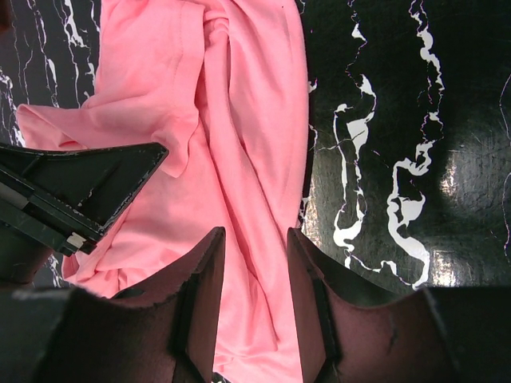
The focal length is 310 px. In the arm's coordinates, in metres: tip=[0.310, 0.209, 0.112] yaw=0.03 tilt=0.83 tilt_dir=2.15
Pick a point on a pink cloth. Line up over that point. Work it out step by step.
Pink cloth: at (203, 77)
Where the gripper would land: (322, 198)
Offset right in the picture: about -0.094 m
Offset up in the picture: about 0.092 m
Picture right, in the arm's axes = (cos(yaw), sin(yaw)) = (cos(0.03), sin(0.03)) = (1.000, 0.030)
Picture up, in the arm's axes = (-sin(yaw), cos(yaw)) = (-0.030, 1.000)
Move = offset right * picture right + offset up * picture up = -0.094 * (1.000, 0.030) + 0.092 * (-0.030, 1.000) = (-0.097, 0.089) m
New position = tip + move = (0.310, 0.209) + (-0.097, 0.089) = (0.213, 0.298) m
Distance to move = sqrt((-0.097)^2 + 0.089^2) = 0.132 m
Lined up already (within 0.02 m)? 0.132 >= 0.02, so no
